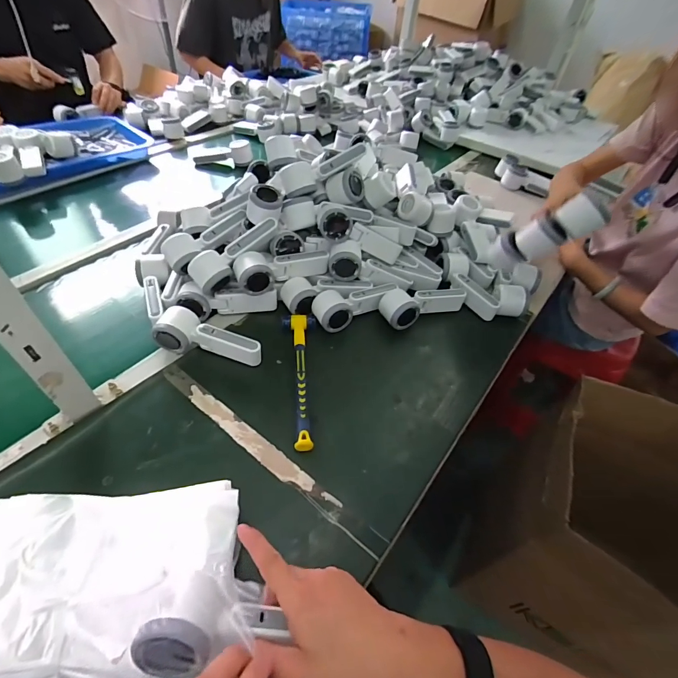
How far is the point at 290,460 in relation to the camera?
1.620ft

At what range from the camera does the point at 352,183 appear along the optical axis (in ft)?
2.25

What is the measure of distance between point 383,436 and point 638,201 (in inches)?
29.70

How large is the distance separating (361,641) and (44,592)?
0.28 meters

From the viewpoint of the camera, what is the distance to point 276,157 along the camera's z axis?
2.419 feet

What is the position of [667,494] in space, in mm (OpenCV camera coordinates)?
(825, 391, 944)

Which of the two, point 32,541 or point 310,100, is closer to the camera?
point 32,541

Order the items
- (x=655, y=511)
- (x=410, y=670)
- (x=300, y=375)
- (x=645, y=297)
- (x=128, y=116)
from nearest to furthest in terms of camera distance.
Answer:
(x=410, y=670) → (x=300, y=375) → (x=645, y=297) → (x=655, y=511) → (x=128, y=116)

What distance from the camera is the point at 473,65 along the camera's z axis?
1.40 m

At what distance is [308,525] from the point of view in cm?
44.6

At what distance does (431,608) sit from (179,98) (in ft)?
5.60

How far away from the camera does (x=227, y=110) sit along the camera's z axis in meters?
1.29

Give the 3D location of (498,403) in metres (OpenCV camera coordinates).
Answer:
(0.551, 0.221, 1.294)

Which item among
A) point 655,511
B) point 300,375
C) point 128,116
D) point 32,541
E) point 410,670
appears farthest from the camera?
point 128,116

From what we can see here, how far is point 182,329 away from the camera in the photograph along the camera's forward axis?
0.58 meters

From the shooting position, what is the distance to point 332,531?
0.44m

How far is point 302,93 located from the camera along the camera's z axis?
123.6 centimetres

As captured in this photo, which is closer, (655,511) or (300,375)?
(300,375)

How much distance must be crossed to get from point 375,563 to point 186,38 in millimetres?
1933

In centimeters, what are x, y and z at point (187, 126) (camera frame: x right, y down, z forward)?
(-47.6, -66.6, 117.8)

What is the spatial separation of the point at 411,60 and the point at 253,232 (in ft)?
4.21

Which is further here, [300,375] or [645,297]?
[645,297]

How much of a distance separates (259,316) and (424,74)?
4.080 feet
